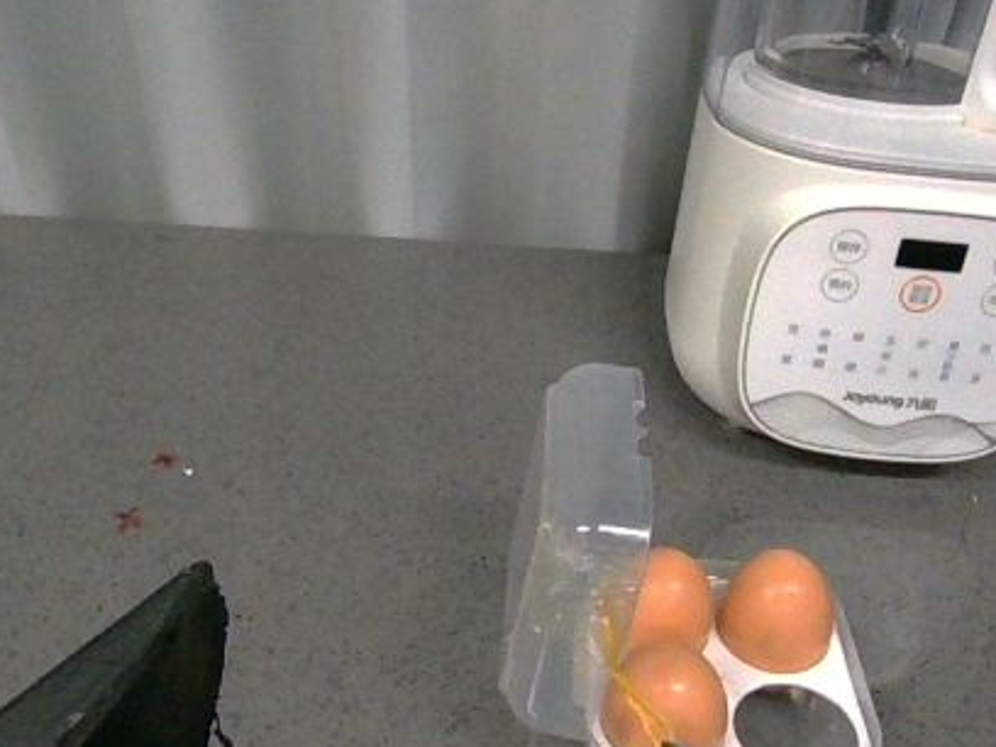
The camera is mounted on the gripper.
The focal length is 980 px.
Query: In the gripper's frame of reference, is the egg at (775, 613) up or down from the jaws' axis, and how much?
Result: Aligning the fingers with the egg at (775, 613), as seen in the wrist camera, takes a vertical move of 17.4cm down.
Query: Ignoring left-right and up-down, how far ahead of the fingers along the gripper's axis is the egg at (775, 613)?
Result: The fingertips would draw level with the egg at (775, 613) after a forward move of 18.7cm.
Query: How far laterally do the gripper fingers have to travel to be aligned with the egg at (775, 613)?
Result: The lateral shift required before the jaws line up with the egg at (775, 613) is 7.9cm right.
